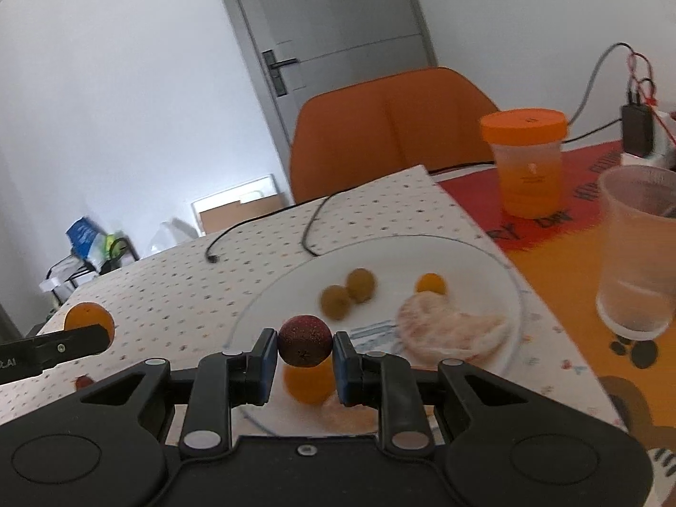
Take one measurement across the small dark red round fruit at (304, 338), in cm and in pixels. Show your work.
Real size ≈ 2.1 cm
Edges: (304, 315), (304, 368)
Size in pixels = 368 − 315 = 53 px
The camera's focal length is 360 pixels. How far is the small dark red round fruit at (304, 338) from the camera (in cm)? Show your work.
Depth = focal length × real size ÷ size in pixels = 360 × 2.1 ÷ 53 = 14.3 cm
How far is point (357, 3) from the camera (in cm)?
135.2
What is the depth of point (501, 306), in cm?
20.3
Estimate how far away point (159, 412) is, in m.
0.074
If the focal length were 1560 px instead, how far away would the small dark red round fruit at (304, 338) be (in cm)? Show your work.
Depth = focal length × real size ÷ size in pixels = 1560 × 2.1 ÷ 53 = 61.8 cm
